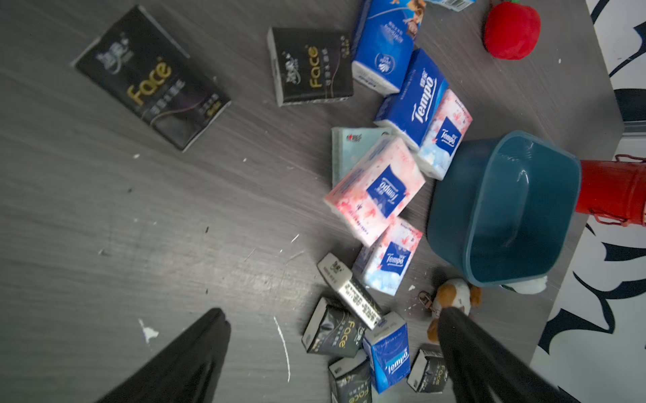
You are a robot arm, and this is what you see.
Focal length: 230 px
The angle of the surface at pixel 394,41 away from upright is 88°.
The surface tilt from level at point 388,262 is 4°.
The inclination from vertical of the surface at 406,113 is 84°.
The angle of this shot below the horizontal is 62°.
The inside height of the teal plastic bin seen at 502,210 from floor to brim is 0.061 m.
